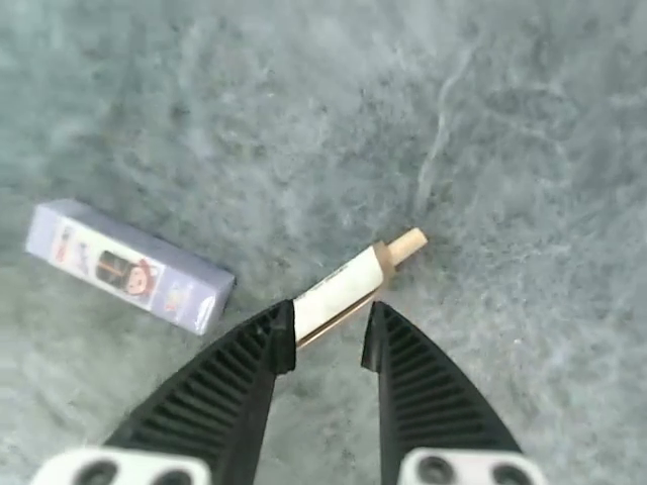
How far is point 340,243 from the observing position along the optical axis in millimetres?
138

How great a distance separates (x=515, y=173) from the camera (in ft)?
0.414

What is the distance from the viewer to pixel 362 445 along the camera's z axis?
0.489ft

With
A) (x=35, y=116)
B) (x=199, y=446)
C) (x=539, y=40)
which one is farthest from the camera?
(x=35, y=116)

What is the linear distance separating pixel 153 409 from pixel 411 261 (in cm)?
7.9

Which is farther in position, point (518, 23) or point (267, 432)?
point (267, 432)

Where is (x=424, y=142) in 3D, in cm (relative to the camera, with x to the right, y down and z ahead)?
(2.6, -2.8, 12.9)

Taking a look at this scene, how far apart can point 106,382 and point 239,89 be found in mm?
110

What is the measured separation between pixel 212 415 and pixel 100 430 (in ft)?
0.336

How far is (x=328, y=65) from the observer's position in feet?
0.427

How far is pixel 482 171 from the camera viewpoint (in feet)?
0.418

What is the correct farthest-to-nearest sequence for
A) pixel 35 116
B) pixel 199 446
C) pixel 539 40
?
pixel 35 116, pixel 539 40, pixel 199 446

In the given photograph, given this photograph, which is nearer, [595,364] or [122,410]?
[595,364]

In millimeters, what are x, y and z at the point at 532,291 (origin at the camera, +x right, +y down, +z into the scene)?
(57, 14, 131)

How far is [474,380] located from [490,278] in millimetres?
32

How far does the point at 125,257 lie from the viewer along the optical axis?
0.135 metres

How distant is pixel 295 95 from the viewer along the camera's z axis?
0.133 meters

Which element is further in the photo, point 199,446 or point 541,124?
point 541,124

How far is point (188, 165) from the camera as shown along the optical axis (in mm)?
141

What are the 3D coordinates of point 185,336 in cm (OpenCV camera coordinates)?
(-4.9, 3.1, 15.3)

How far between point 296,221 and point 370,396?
0.060 metres

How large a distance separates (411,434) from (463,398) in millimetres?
16

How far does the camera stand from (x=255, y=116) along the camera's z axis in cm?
13.6
